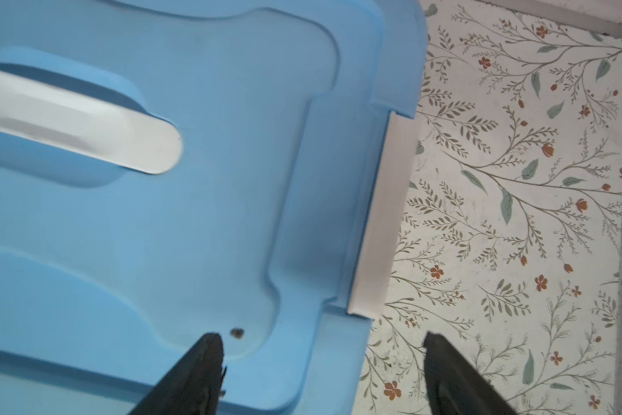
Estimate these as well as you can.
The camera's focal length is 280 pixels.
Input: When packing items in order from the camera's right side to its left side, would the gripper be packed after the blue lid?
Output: No
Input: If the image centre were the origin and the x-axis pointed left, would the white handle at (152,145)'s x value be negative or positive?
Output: Positive
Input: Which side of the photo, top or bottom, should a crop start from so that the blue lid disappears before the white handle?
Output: Bottom
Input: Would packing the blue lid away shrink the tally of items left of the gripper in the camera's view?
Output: Yes
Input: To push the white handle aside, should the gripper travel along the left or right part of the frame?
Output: Left
